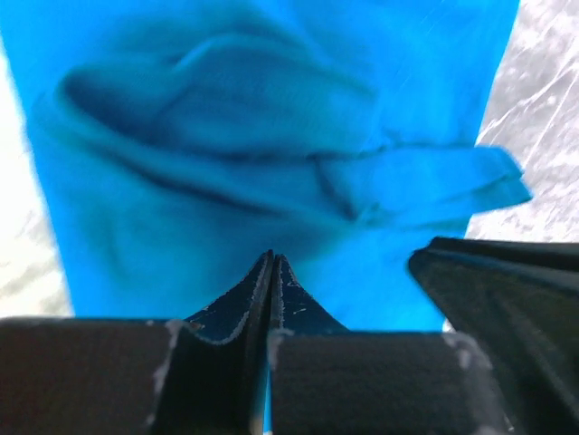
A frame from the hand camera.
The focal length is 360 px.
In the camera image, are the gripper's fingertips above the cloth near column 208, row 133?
No.
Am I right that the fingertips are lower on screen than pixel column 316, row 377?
No.
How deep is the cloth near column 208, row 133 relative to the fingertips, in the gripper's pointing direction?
~0.022 metres.
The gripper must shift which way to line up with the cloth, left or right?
Left.
